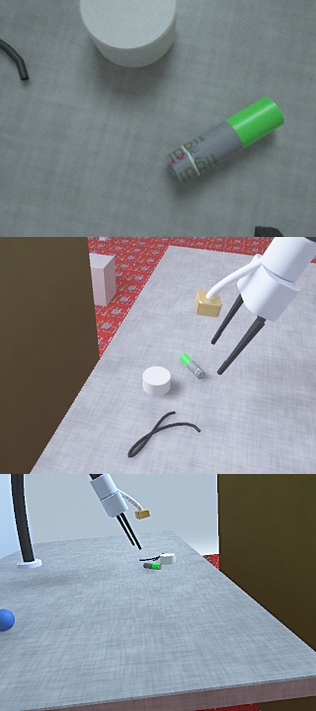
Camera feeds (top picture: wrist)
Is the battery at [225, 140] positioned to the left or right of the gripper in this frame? Right
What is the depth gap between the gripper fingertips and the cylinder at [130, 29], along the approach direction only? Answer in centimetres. 7.2 centimetres
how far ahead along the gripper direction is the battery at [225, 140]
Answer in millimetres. 59 millimetres
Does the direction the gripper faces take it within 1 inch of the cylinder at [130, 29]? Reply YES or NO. NO
